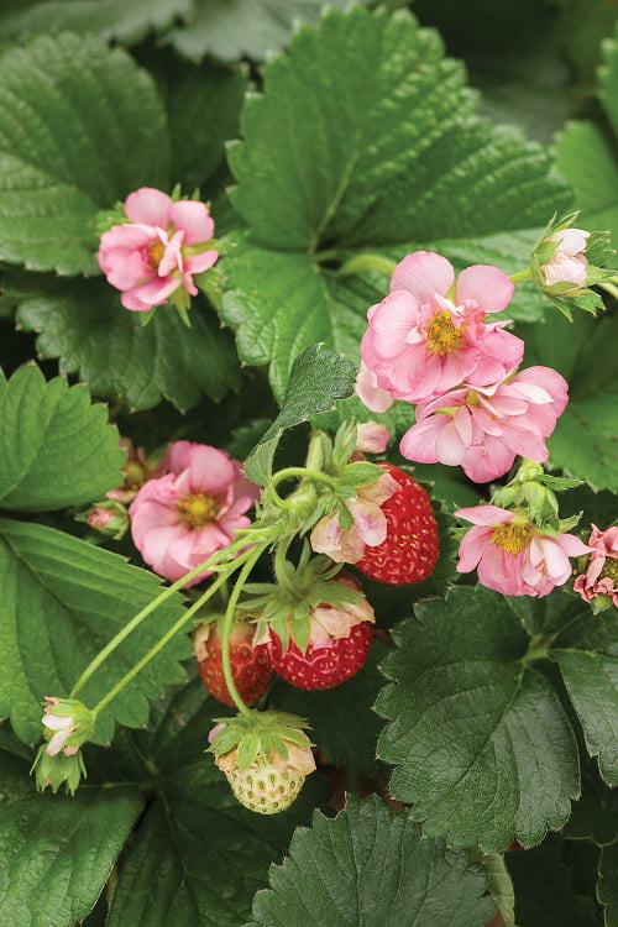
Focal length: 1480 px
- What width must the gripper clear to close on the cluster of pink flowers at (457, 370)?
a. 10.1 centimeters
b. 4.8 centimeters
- b. 4.8 centimeters
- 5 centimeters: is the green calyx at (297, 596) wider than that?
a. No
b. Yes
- a. No
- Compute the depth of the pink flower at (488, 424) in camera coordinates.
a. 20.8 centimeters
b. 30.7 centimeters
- b. 30.7 centimeters
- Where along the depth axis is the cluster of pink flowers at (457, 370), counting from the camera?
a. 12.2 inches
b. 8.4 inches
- a. 12.2 inches
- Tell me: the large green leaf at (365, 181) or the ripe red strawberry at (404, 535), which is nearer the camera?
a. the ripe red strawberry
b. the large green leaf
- a. the ripe red strawberry
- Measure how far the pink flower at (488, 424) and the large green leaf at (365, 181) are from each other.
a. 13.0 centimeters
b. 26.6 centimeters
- a. 13.0 centimeters
